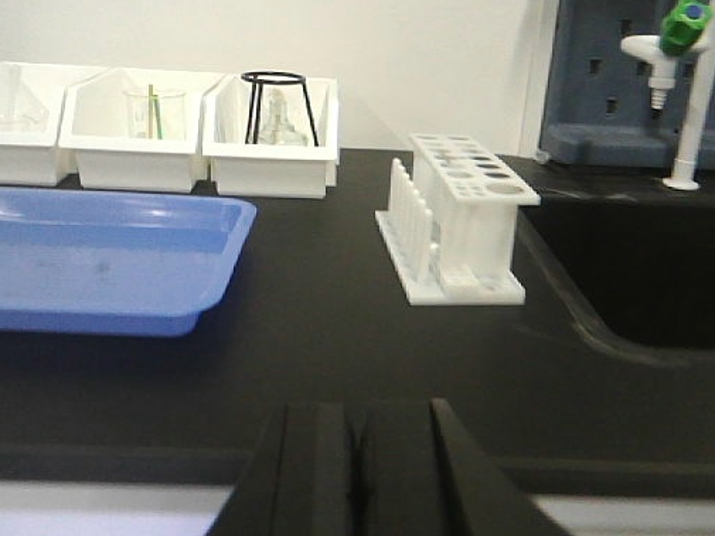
**I need to know: is the spot at [298, 522] nearer the camera than the spot at [608, 490] is? Return a boolean.**
true

**I need to know: is the spot at [255, 113] nearer the camera than the spot at [299, 368] is? Return a boolean.**
false

**I need to know: is the spot at [371, 101] nearer the camera than the spot at [397, 456] is? Return a boolean.**
false

**How long would a straight line from the spot at [371, 101] to the spot at [299, 368] be? (Unit: millimeters)**
Approximately 673 mm.

**Length of the straight line joining the spot at [608, 490] and the spot at [298, 522]? (Unit: millimeters)**
About 378 mm, straight-line.

**How far from the camera would you say the spot at [627, 108] is? (Unit: millimeters)**
Around 1054 mm.

